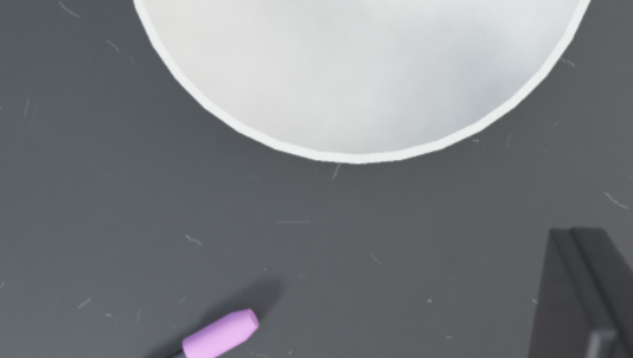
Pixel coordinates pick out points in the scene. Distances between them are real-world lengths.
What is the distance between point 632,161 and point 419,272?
93 mm

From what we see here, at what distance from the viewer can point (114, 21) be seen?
32.0 centimetres

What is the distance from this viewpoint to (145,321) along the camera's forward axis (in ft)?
1.058

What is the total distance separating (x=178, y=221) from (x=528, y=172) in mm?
141

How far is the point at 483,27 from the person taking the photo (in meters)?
0.294

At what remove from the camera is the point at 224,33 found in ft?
0.985

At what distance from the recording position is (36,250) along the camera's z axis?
12.85 inches

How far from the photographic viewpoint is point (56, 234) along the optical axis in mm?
325

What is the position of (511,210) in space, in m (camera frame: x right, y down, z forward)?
(0.076, 0.012, 0.306)

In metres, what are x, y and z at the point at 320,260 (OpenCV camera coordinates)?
(0.002, 0.032, 0.314)

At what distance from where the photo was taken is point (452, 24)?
301 mm

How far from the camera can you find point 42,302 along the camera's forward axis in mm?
327

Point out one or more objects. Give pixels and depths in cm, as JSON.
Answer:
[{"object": "plug", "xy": [198, 349], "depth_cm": 30.8}]
